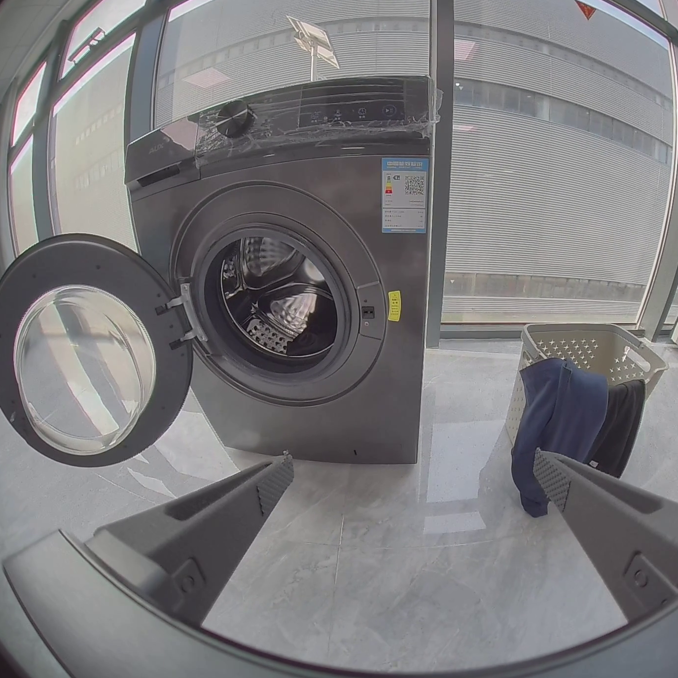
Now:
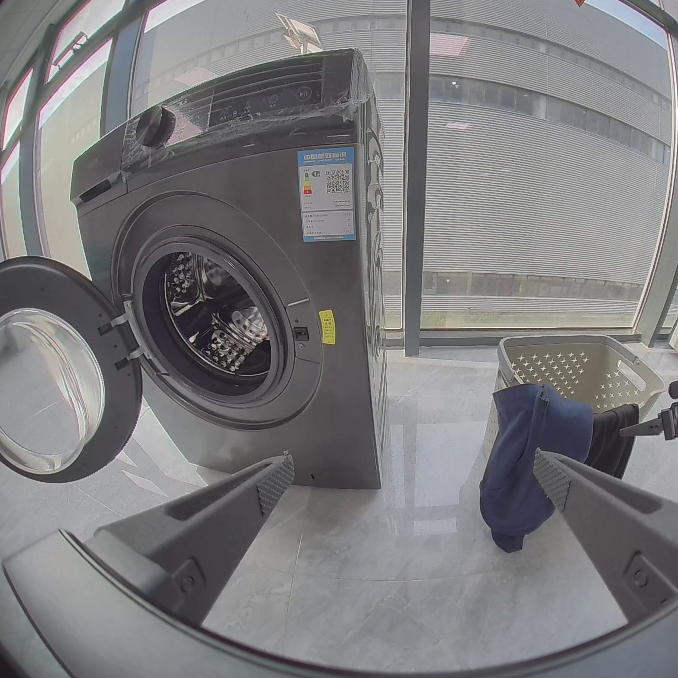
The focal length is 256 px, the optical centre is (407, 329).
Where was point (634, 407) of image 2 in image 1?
[641, 382]
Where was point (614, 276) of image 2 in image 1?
[617, 275]
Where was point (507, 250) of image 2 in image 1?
[520, 249]
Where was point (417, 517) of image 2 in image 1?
[452, 488]
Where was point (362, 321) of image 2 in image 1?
[424, 301]
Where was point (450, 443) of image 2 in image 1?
[476, 423]
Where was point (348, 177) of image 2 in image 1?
[423, 182]
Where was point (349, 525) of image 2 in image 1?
[389, 497]
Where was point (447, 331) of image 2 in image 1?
[465, 325]
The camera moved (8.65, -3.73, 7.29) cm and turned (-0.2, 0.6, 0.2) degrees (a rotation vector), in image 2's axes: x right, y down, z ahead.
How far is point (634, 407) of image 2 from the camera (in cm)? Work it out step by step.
In image 1: (641, 382)
Lens distortion: too large to triangulate
Depth by eye ≈ 40.3 cm
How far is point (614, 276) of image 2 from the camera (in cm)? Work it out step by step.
In image 1: (617, 275)
Lens distortion: too large to triangulate
Depth by eye ≈ 119.5 cm
